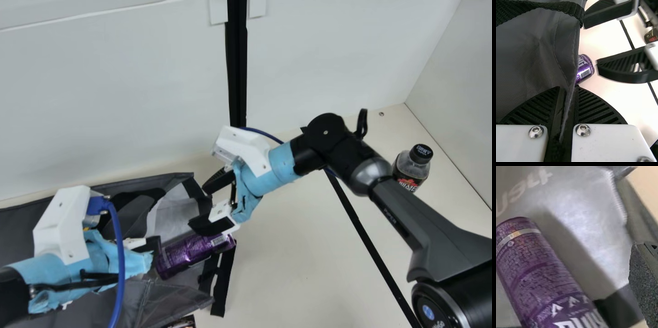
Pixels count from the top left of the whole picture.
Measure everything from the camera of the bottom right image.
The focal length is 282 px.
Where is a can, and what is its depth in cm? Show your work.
Position in the image: (550, 306)
Endpoints: (521, 324), (579, 286)
Size in pixels = √((579 − 521)² + (324 − 286)²) = 69 px
Real size ≈ 5.9 cm
Distance from the camera = focal length × real size ÷ size in pixels = 282 × 5.9 ÷ 69 = 24.1 cm
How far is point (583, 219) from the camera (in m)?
0.327
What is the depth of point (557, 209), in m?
0.345
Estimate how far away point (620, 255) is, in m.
0.293
